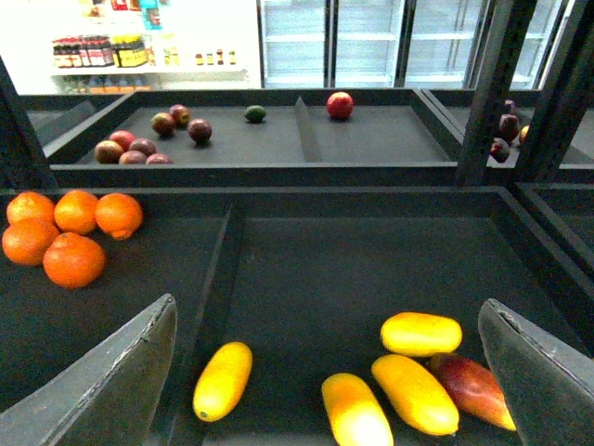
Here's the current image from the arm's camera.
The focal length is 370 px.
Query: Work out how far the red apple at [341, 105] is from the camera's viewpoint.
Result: Estimated at 138.6 cm.
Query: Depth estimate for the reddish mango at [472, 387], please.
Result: That's 45.9 cm.
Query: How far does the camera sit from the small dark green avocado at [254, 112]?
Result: It's about 139.0 cm away.
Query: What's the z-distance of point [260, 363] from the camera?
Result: Around 55.2 cm.
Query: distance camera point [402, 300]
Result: It's roughly 65.3 cm from the lens.
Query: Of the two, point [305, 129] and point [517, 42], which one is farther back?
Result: Farther: point [305, 129]
